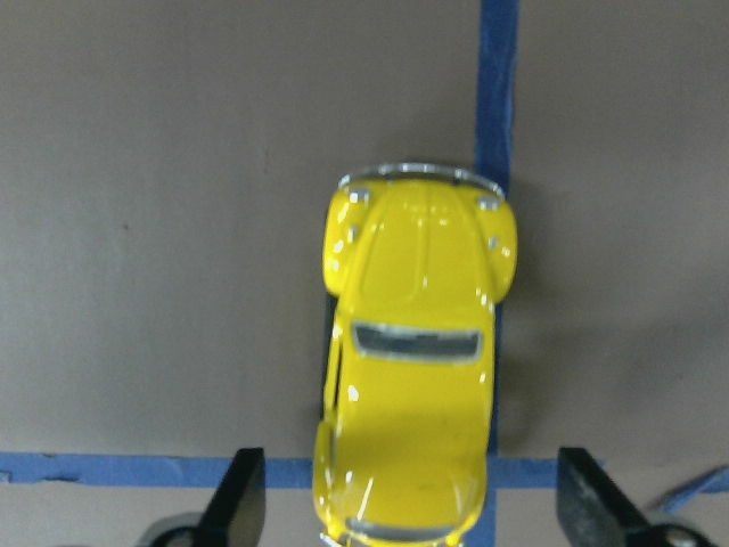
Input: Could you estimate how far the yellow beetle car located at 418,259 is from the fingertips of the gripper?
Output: 7.0 centimetres
